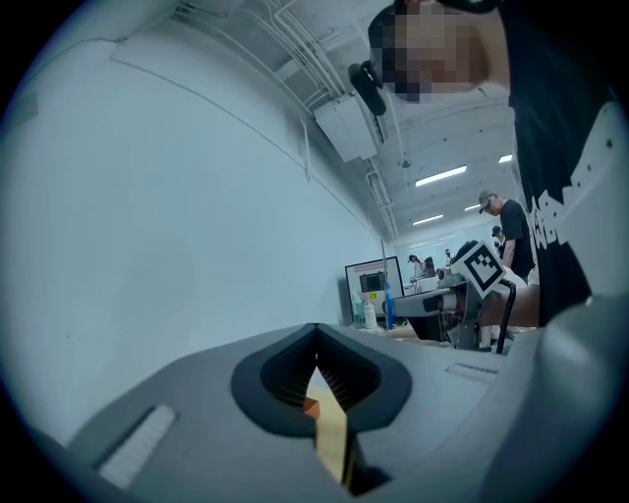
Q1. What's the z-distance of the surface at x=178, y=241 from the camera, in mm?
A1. The depth is 395 millimetres.

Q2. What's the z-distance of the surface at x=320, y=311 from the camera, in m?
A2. Estimated at 0.960 metres.

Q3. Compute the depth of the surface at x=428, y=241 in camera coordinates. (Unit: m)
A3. Estimated at 5.028 metres.

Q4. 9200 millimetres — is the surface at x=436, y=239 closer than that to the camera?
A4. Yes.

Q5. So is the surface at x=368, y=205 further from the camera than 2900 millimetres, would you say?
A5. Yes.

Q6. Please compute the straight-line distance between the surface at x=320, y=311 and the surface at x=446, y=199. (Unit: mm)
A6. I get 6180 millimetres.

